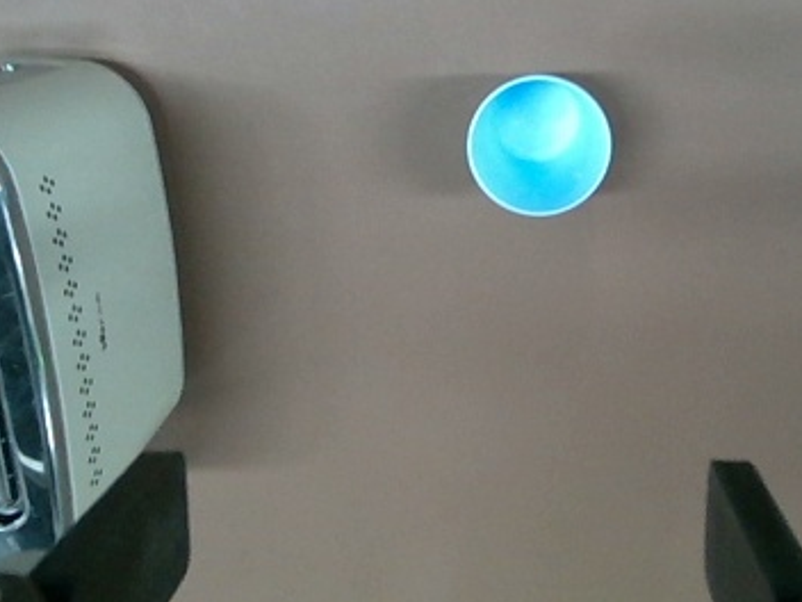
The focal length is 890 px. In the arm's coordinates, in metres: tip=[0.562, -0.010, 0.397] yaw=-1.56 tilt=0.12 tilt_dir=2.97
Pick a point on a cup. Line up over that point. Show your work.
Cup: at (538, 140)
Where the gripper would land: (501, 142)
Error right in the picture ≈ 0.023 m
Error up in the picture ≈ 0.000 m
Picture right, in the arm's axes = (cos(yaw), sin(yaw)) = (cos(-1.56), sin(-1.56)) = (0.011, -1.000)
Picture up, in the arm's axes = (-sin(yaw), cos(yaw)) = (1.000, 0.011)
Move = error right · picture right + error up · picture up = 0.023 · (0.011, -1.000) + 0.000 · (1.000, 0.011) = (0.000, -0.023) m
Goal = tip + move = (0.562, -0.010) + (0.000, -0.023) = (0.562, -0.033) m
Length of the move = √(0.000² + (-0.023)²) = 0.023 m
Lined up before moving (within 0.02 m)? 0.023 ≥ 0.02, so no
